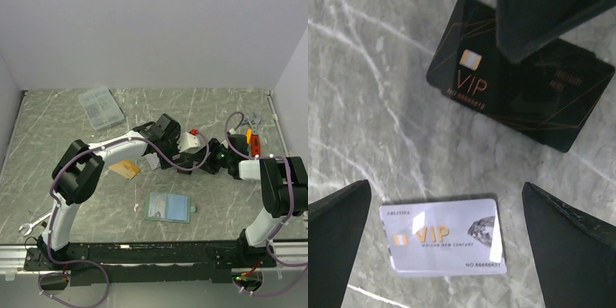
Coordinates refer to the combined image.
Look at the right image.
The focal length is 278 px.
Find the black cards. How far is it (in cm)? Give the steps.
Position in the image: (519, 84)
Edge pixels: (442, 37), (592, 110)
Apparent size = √((592 − 442)² + (110 − 37)²) = 167 px
Actual size ≈ 9.8 cm
Depth = focal length × actual size ÷ apparent size = 278 × 9.8 ÷ 167 = 16.3 cm
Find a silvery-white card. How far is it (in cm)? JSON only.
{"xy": [445, 237], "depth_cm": 19.7}
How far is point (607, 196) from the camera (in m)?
0.167
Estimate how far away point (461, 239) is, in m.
0.194
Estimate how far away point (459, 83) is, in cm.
17.2
